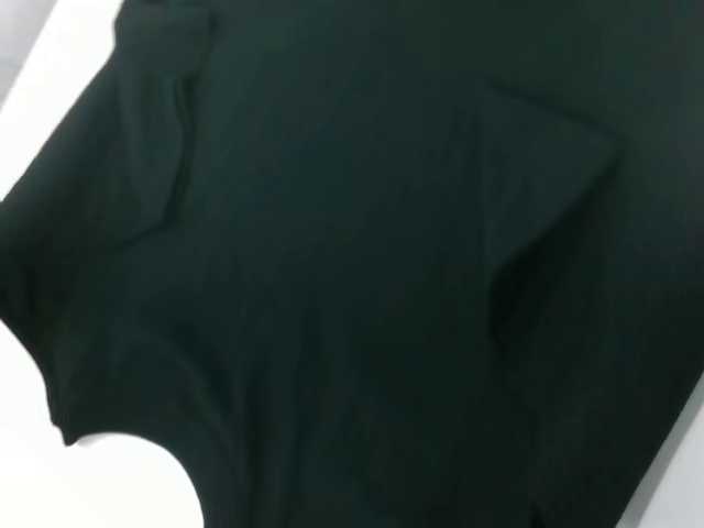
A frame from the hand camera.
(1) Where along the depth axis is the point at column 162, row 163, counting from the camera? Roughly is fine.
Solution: 0.45m
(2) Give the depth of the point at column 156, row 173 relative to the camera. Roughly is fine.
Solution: 0.45m
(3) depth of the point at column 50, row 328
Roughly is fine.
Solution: 0.47m
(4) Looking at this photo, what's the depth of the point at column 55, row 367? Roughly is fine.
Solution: 0.45m
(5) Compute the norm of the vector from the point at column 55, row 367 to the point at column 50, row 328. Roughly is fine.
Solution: 0.03m
